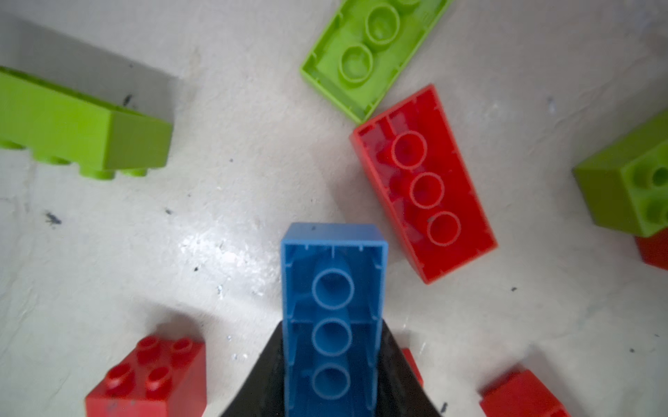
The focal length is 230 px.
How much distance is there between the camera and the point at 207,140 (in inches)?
4.17

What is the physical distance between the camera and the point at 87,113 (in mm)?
74

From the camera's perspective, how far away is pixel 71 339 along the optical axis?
0.121 m

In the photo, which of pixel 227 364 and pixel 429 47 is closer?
pixel 429 47

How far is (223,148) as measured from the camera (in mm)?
107

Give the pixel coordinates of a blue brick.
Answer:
[333, 275]

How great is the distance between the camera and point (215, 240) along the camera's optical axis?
4.47 inches

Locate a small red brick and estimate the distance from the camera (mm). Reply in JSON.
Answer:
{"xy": [148, 376], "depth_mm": 97}

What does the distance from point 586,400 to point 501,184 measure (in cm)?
13.1

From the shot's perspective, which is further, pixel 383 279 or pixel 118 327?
pixel 118 327

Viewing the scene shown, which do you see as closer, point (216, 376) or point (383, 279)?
point (383, 279)

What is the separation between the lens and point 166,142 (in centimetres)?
10.3

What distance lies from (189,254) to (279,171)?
0.059m

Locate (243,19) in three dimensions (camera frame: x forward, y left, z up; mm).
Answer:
(98, 36, 73)

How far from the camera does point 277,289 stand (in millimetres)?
118

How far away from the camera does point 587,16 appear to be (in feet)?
0.328

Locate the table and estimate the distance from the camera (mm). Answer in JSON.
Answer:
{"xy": [235, 216], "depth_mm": 112}

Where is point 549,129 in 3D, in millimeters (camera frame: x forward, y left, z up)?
(108, -101, 33)

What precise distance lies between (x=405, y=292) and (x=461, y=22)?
117mm

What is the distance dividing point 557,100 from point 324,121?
105mm
